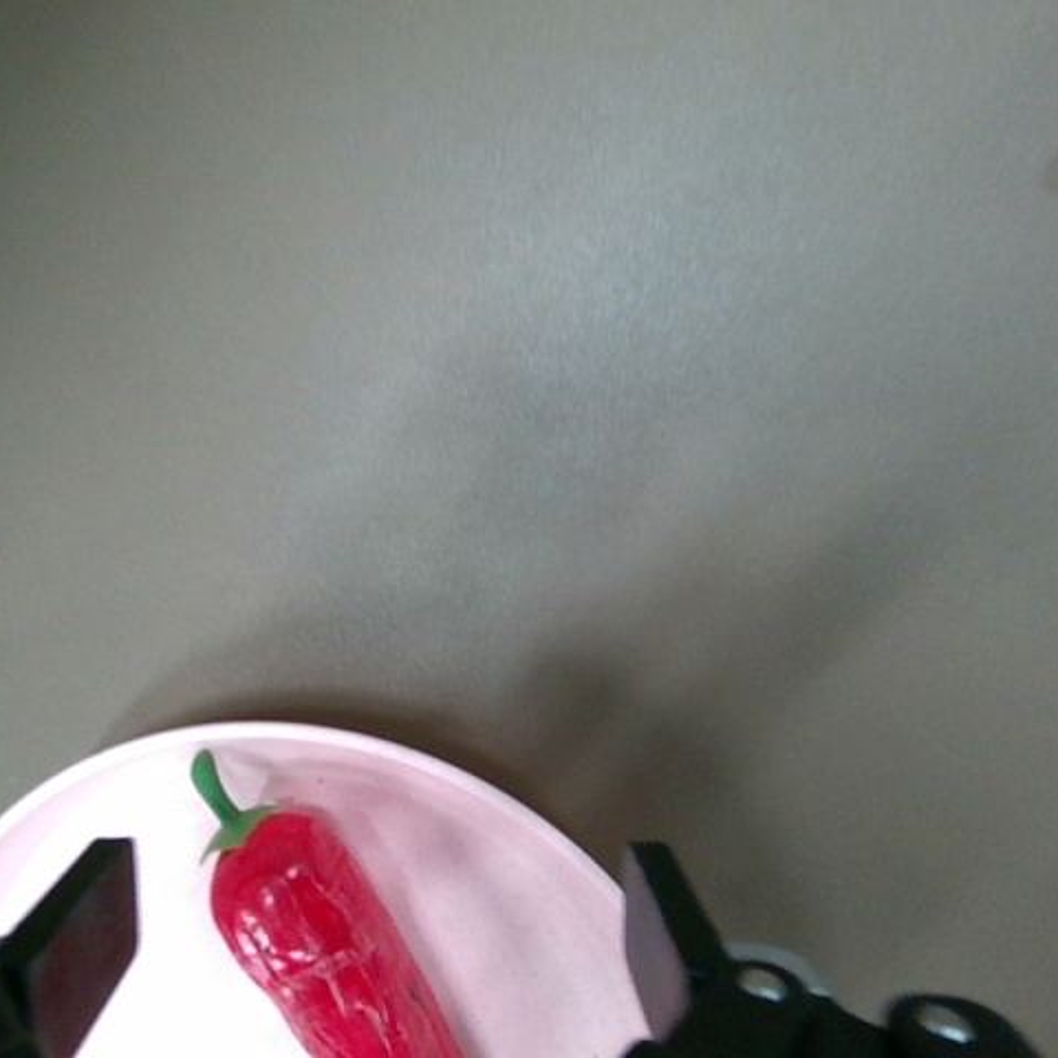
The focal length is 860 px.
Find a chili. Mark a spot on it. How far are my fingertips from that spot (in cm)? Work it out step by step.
Where the fingertips would meet: pixel (385, 861), depth ≈ 16.4 cm
Chili: pixel (318, 940), depth ≈ 18.2 cm
Forward = object depth - fingertip depth = 18.2 - 16.4 = 1.8 cm
Right of the fingertips ≈ -1.5 cm
Down from the fingertips ≈ 2.4 cm
Total distance = √(forward² + right² + down²) = √(1.8² + (-1.5)² + 2.4²) = 3.4 cm
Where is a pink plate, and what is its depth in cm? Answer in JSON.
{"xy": [523, 851], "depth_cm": 18.7}
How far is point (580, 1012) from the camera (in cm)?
19.4
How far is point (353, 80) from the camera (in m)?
0.197
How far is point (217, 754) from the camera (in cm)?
19.5
